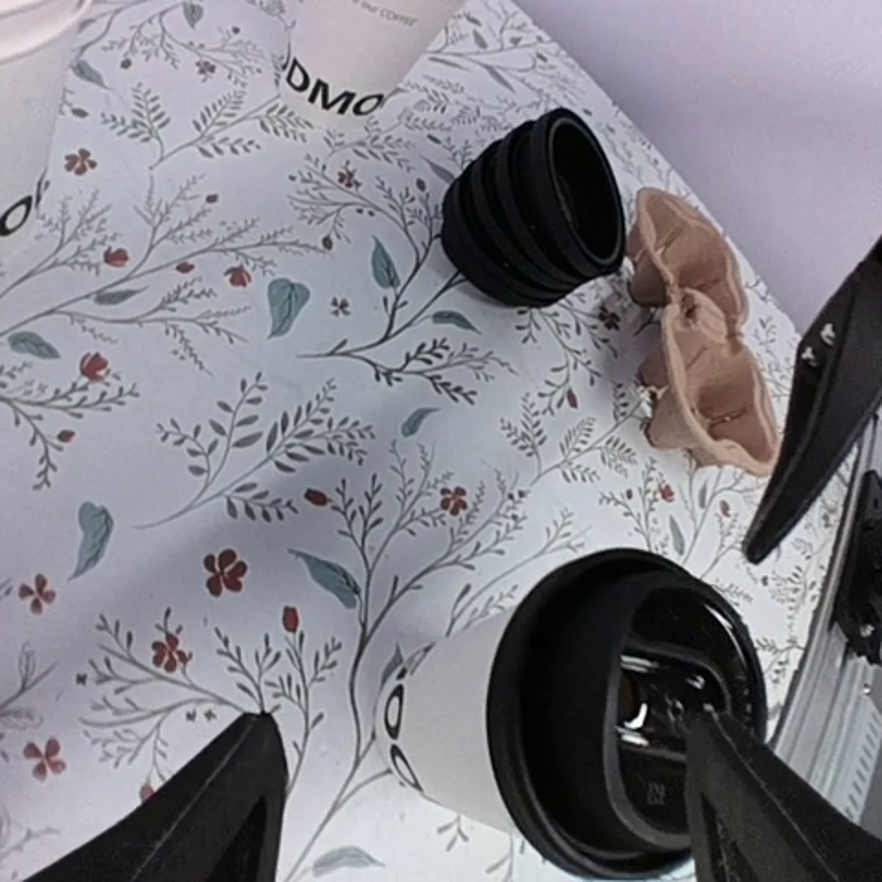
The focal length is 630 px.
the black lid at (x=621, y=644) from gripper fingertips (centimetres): 4.4
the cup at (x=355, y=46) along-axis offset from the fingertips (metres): 0.263
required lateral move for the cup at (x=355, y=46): left
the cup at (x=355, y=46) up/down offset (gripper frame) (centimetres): 14.6 up
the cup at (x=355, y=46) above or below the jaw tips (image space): above
